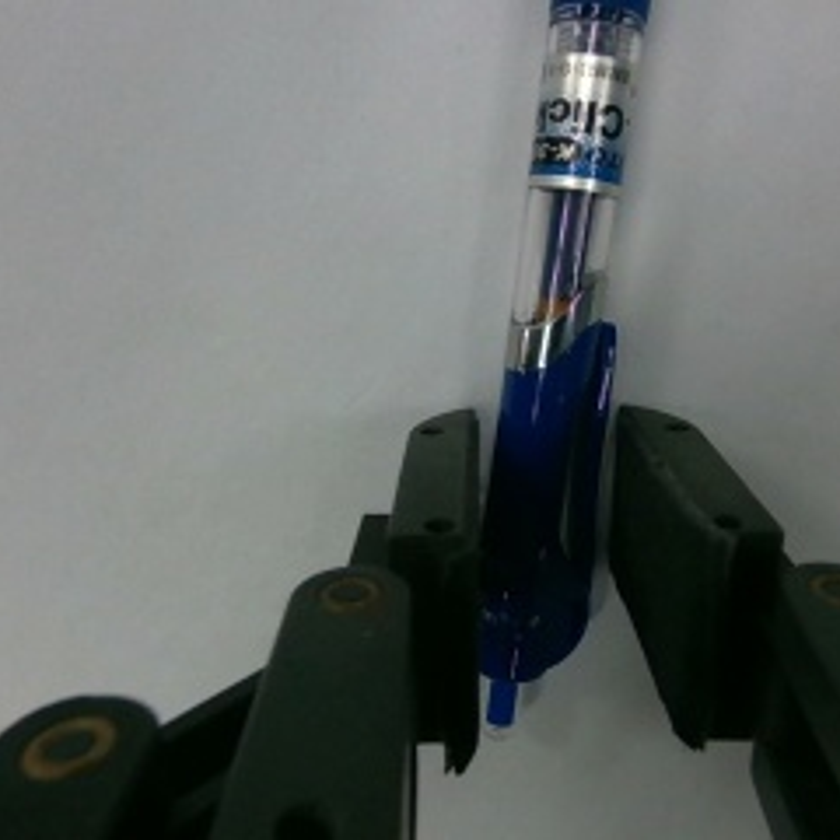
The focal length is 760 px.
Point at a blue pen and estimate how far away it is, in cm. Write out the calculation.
Location: (561, 341)
Opposite edges: (507, 357), (612, 368)
Size in pixels = √((612 − 507)² + (368 − 357)²) = 106 px
True size ≈ 1.3 cm
Distance = focal length × true size ÷ size in pixels = 760 × 1.3 ÷ 106 = 9.3 cm
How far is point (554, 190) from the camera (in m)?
0.087
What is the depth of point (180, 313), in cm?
11.0
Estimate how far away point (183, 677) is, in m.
0.121
